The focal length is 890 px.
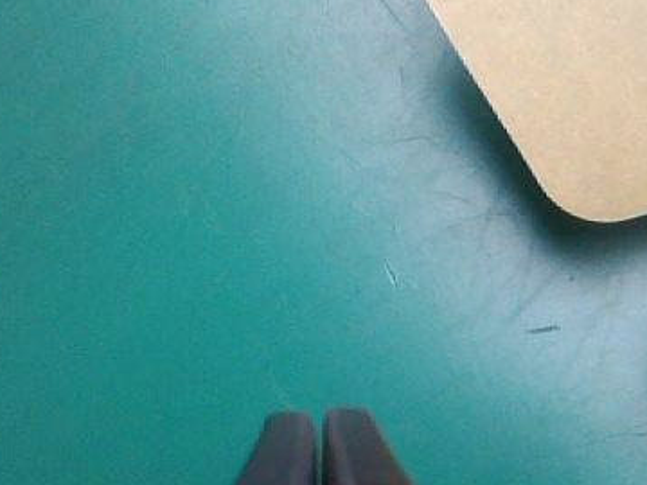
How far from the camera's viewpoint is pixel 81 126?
0.321 metres

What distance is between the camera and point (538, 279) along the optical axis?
0.278 meters

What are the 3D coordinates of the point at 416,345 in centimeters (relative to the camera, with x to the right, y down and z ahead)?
(2.9, 3.3, 28.3)

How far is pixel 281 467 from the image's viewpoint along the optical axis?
0.098 metres

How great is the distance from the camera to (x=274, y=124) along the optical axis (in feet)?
1.001

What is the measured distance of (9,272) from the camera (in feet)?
1.045

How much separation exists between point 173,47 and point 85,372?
4.69 inches

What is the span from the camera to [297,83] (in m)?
0.306

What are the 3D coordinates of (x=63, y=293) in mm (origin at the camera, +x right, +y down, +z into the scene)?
(-92, 18, 313)

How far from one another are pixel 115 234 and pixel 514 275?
0.451 feet

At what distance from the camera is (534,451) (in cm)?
27.0

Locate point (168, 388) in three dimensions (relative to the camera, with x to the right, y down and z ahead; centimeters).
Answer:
(-5.2, 5.0, 29.9)

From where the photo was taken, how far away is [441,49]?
0.296m

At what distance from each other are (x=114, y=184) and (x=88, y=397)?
0.247 feet

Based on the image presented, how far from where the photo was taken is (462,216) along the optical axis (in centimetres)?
28.6

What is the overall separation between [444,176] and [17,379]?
16.4 cm

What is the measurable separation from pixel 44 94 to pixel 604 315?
210 mm

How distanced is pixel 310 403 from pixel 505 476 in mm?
65
